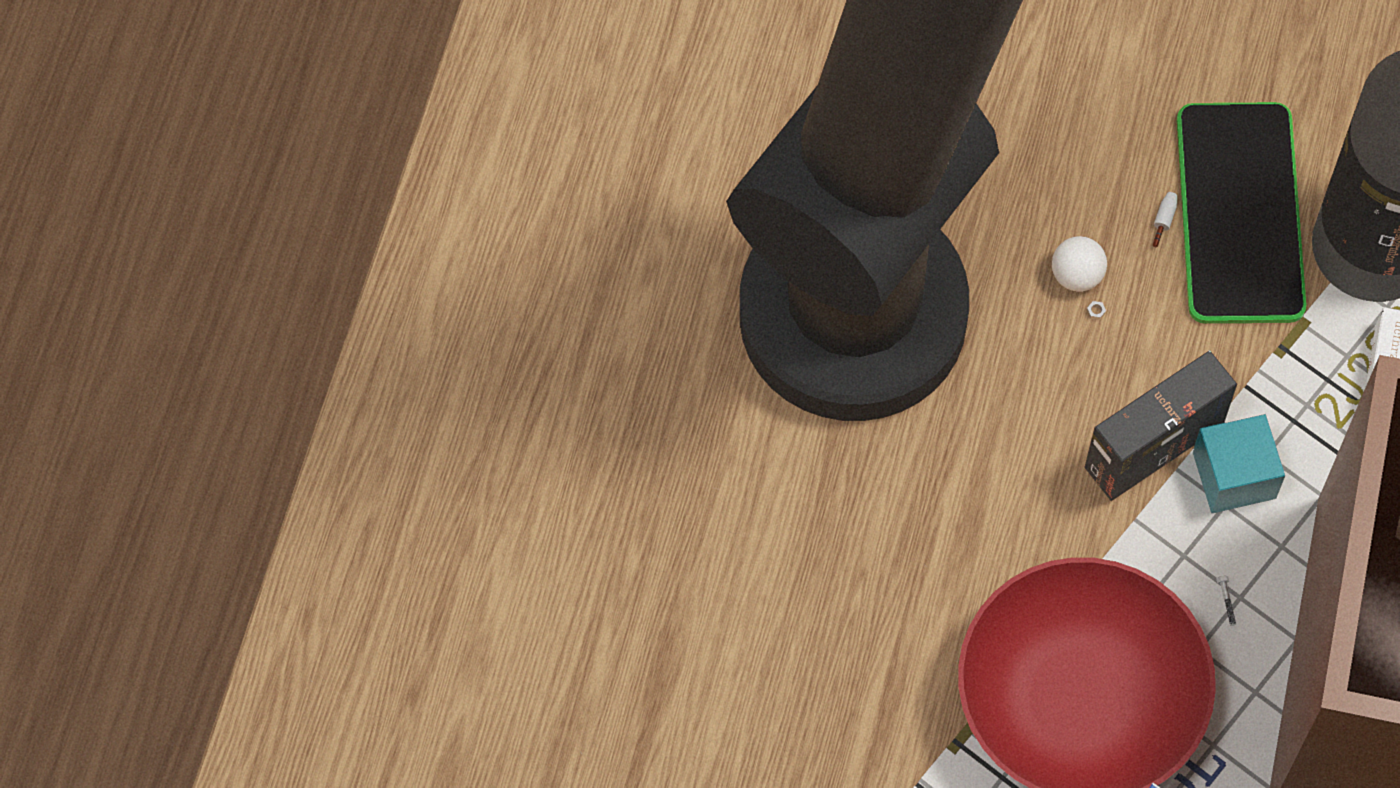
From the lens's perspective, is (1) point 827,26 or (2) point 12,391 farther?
(2) point 12,391

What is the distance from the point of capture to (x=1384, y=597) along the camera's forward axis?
6.894ft

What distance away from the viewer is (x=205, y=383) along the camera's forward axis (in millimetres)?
3171

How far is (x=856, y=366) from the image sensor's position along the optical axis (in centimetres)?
212.7

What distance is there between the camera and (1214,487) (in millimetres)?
2100

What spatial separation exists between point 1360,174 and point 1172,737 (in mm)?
337

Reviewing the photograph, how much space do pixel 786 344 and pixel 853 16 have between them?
0.405 meters

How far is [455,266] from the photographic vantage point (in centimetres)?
219.2

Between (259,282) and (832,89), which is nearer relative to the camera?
(832,89)

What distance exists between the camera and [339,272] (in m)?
3.210

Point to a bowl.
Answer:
(1086,677)

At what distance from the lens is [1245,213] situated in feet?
7.186

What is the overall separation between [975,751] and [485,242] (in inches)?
17.01

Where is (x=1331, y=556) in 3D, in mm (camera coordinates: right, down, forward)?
(343, 88, 1966)

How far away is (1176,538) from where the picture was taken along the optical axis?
2.119 metres

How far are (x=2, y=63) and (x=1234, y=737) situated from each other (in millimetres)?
1617

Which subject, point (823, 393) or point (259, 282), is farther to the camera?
point (259, 282)

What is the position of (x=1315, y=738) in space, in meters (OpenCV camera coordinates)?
(0.323, 0.181, 1.900)

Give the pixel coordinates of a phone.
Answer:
(1240, 213)
